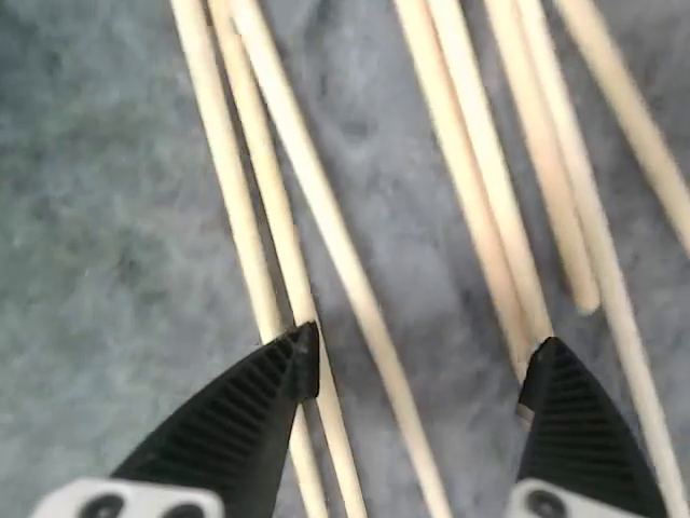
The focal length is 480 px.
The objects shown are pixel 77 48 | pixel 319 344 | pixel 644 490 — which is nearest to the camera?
pixel 644 490

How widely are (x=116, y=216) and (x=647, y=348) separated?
0.143 metres

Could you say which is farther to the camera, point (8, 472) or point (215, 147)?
point (8, 472)

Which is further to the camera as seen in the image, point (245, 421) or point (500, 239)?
point (500, 239)

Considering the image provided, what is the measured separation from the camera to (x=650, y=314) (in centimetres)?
13.2

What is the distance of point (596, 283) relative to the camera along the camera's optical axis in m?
0.129

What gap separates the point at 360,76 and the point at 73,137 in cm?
6.6

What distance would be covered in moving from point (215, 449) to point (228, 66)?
7.7cm

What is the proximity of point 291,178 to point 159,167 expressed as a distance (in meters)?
0.030

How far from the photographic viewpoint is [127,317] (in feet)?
0.410

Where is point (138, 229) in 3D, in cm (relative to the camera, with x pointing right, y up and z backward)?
(-5.2, 0.7, -11.7)

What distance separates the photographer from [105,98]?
10.8cm

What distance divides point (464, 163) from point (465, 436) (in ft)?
0.259

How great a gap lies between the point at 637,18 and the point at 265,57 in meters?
0.082

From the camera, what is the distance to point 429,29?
105 mm

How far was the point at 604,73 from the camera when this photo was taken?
108 mm

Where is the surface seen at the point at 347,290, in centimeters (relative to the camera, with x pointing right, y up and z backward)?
(-0.2, -0.8, -12.5)

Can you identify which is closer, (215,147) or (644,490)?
(644,490)

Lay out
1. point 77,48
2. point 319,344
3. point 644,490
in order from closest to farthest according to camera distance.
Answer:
point 644,490 → point 77,48 → point 319,344

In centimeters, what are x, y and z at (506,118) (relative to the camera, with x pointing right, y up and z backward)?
(3.5, 3.3, -11.3)

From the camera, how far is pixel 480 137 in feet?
0.366

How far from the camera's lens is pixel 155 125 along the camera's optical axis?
4.33 inches

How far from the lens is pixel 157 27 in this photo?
0.104 metres
